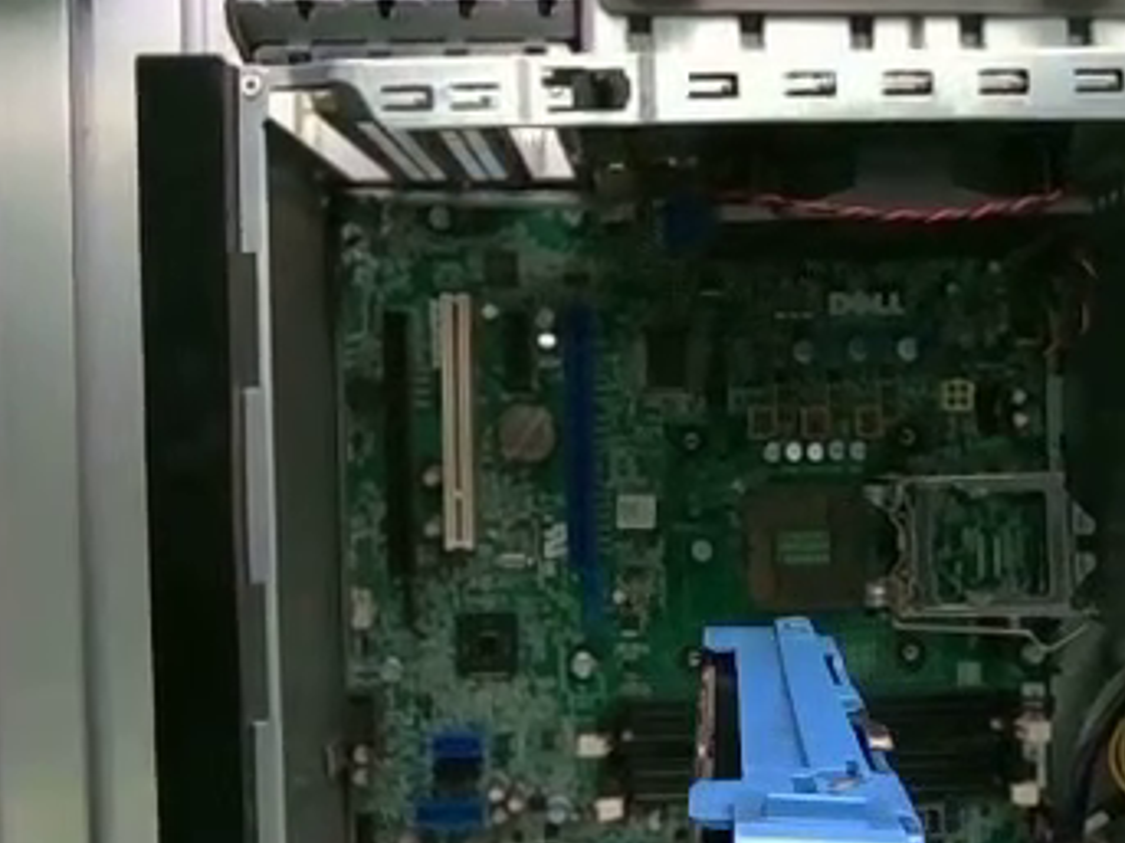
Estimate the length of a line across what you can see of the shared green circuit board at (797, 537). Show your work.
True span ≈ 24.4 cm
Opposite edges: (350, 549), (1075, 531)
Span in pixels = sqrt((1075 - 350)^2 + (549 - 531)^2) = 725 px
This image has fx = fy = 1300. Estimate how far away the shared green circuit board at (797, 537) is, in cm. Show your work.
Depth = focal length * true span / span in pixels = 1300 * 24.4 / 725 = 43.8 cm
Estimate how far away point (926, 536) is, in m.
0.446
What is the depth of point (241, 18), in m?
0.327
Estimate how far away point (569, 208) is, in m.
0.442
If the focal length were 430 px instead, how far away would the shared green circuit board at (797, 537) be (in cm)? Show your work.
Depth = focal length * true span / span in pixels = 430 * 24.4 / 725 = 14.5 cm
